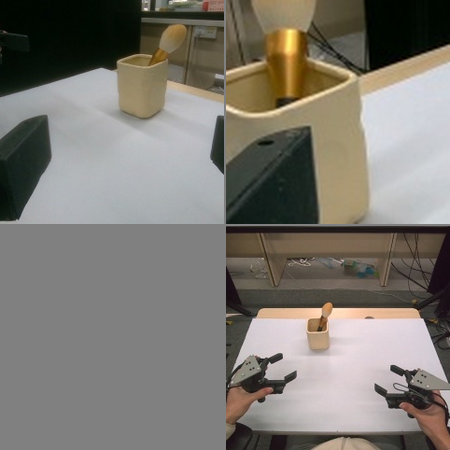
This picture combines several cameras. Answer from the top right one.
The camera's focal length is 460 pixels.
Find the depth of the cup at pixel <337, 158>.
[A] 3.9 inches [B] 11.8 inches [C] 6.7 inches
B
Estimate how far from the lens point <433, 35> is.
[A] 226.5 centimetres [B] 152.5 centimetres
B
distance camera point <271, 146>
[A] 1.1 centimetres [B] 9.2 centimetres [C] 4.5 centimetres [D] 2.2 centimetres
B
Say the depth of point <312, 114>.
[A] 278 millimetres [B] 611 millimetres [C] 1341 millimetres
A
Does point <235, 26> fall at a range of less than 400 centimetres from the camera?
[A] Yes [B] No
A
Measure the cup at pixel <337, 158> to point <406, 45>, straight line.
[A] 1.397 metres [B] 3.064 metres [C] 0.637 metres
A
